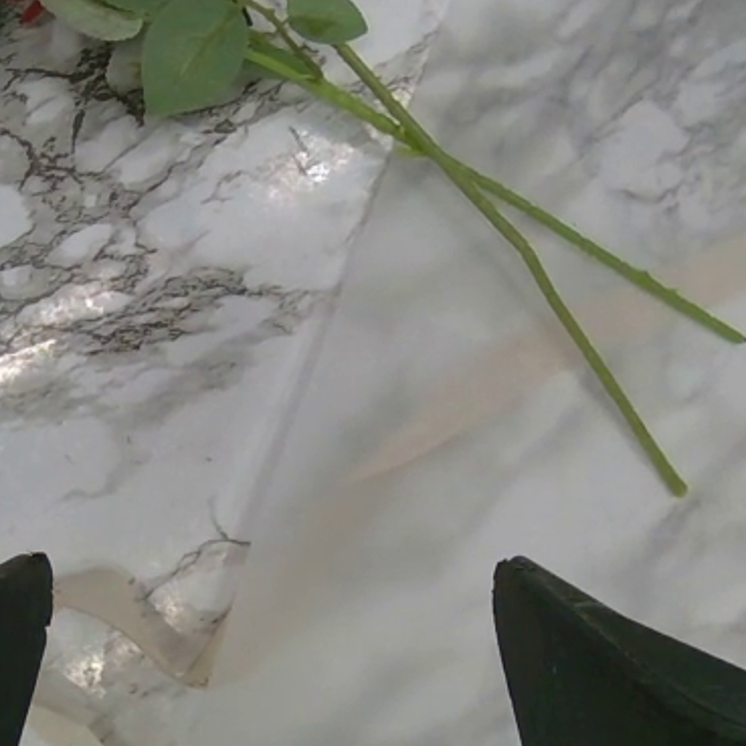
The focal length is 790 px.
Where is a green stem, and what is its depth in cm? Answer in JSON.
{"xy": [415, 132], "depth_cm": 30.6}
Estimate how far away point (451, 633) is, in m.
0.35
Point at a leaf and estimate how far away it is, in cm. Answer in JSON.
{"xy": [197, 39], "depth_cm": 25.4}
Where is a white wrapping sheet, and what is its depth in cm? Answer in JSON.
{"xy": [730, 130], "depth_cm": 34.3}
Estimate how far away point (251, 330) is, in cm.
31.3
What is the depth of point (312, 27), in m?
0.27
